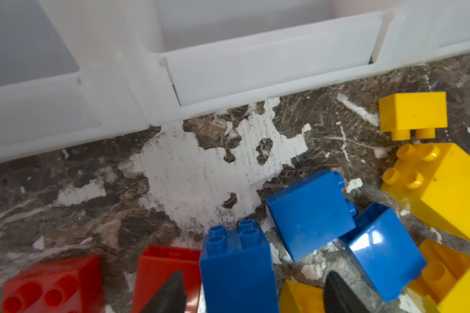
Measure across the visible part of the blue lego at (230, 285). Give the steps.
True span ≈ 3.1 cm
Edge pixels: (203, 289), (275, 279)
Span in the image = √((275 - 203)² + (289 - 279)²) = 73 px
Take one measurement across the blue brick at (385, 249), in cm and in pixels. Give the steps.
True span ≈ 3.3 cm
Edge pixels: (358, 268), (408, 234)
Span in the image = √((408 - 358)² + (268 - 234)²) = 60 px
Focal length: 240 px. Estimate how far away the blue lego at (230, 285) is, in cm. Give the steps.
Distance from the camera = focal length × true span / span in the image = 240 × 3.1 / 73 = 10.2 cm
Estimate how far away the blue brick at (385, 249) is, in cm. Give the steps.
Distance from the camera = focal length × true span / span in the image = 240 × 3.3 / 60 = 13.2 cm
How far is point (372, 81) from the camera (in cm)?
14.8
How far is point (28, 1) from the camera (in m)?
0.123
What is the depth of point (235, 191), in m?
0.137
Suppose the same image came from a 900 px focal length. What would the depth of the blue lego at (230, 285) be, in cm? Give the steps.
Distance from the camera = focal length × true span / span in the image = 900 × 3.1 / 73 = 38.2 cm
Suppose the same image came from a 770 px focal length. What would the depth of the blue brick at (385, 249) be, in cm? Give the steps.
Distance from the camera = focal length × true span / span in the image = 770 × 3.3 / 60 = 42.4 cm
